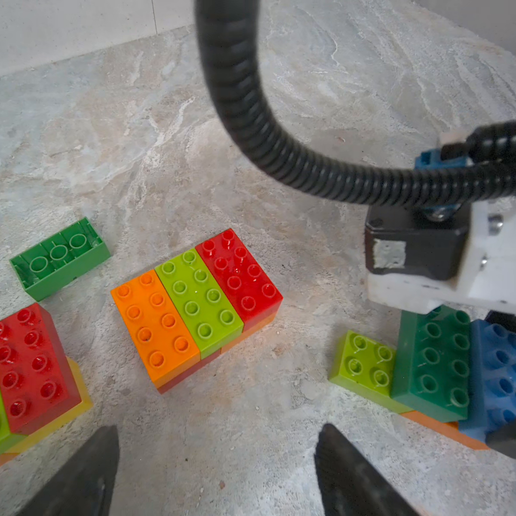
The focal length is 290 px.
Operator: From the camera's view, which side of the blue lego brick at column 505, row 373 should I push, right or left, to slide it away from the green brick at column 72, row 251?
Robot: Left.
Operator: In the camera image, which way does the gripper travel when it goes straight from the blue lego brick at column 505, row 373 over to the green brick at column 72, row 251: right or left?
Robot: Left.
